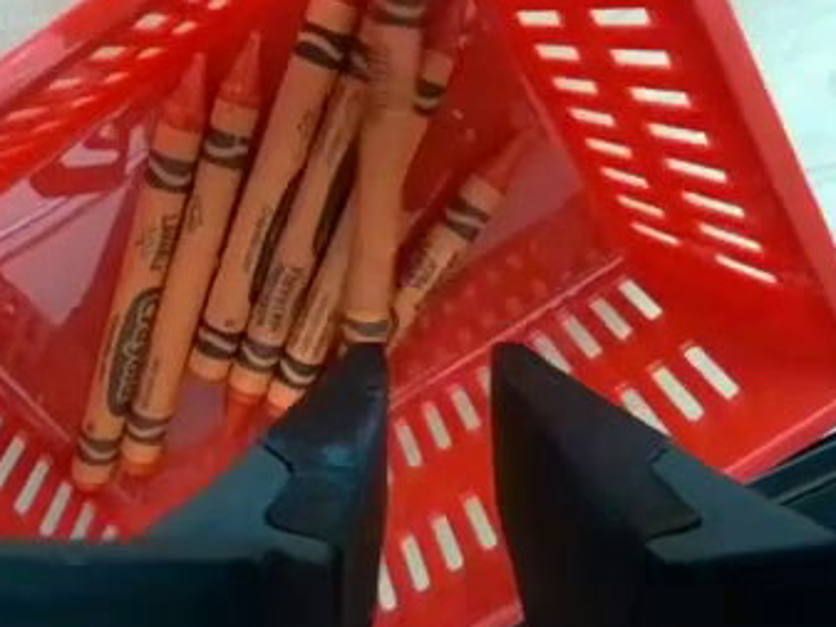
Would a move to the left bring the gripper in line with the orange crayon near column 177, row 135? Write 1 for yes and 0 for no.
1
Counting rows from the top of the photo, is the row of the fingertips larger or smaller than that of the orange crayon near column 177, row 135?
larger
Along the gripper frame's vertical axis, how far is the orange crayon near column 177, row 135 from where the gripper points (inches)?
0.9 inches up
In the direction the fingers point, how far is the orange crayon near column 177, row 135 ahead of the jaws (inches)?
2.0 inches
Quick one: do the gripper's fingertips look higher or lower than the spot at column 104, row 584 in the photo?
higher
